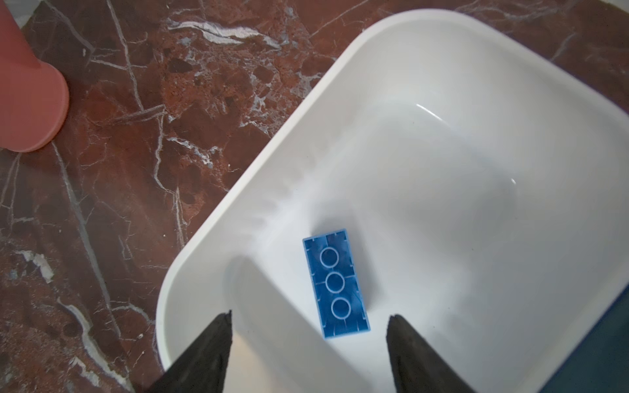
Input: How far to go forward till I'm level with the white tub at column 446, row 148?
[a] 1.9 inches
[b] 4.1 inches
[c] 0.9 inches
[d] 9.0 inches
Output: b
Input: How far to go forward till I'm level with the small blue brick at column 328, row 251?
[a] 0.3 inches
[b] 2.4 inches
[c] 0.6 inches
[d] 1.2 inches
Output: b
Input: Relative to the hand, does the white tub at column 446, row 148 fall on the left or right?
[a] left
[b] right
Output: b
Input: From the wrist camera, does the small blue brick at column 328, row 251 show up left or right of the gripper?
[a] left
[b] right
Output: b
